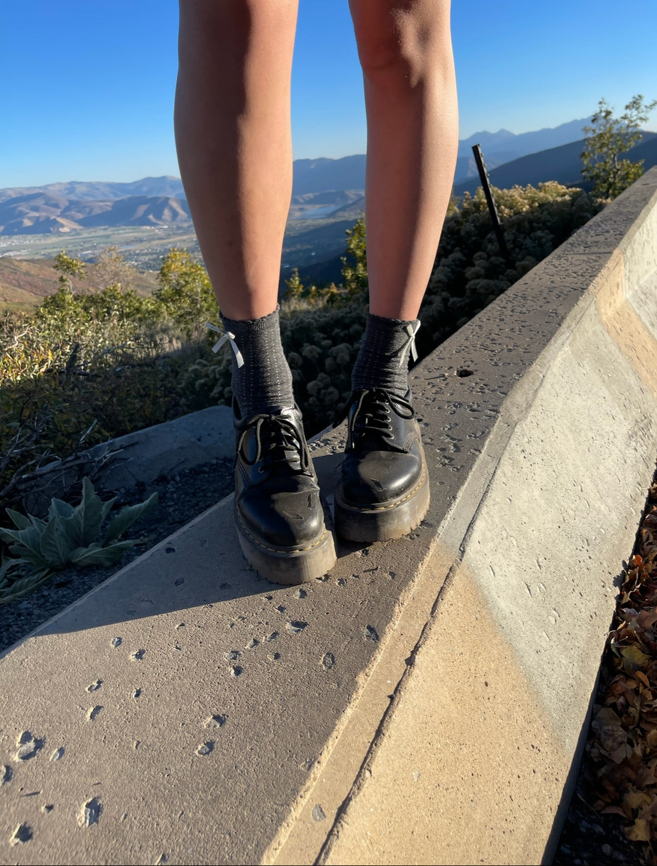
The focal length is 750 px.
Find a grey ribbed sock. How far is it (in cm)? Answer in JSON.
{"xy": [259, 366], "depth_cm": 89.3}
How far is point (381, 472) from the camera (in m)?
0.854
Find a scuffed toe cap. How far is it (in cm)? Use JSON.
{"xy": [283, 514], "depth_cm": 80.1}
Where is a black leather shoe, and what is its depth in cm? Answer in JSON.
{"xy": [280, 500], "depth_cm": 81.8}
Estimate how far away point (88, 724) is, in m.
0.678
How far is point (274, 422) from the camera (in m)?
0.877
